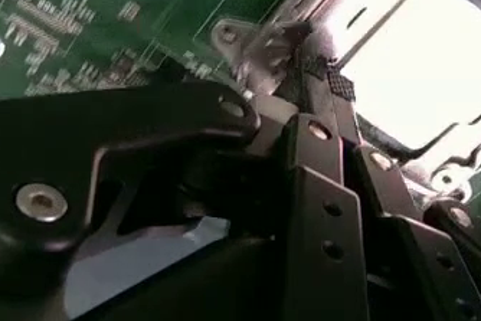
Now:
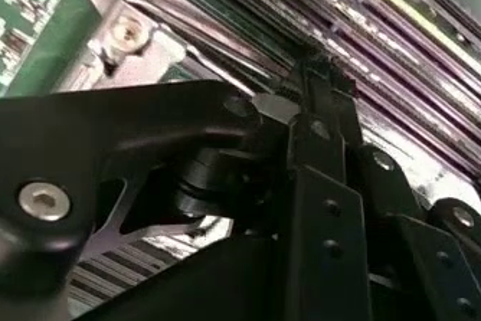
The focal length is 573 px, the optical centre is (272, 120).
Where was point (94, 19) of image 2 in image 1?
out of view
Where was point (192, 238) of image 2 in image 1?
hidden
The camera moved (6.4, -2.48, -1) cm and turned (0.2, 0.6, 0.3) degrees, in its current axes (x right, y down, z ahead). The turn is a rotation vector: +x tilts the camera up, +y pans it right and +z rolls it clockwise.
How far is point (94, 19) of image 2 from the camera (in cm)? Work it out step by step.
In image 1: out of view, so can't triangulate
Estimated depth ≈ 15.2 cm
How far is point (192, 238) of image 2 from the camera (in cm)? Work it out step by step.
In image 1: hidden, so can't triangulate
Estimated depth ≈ 19.6 cm
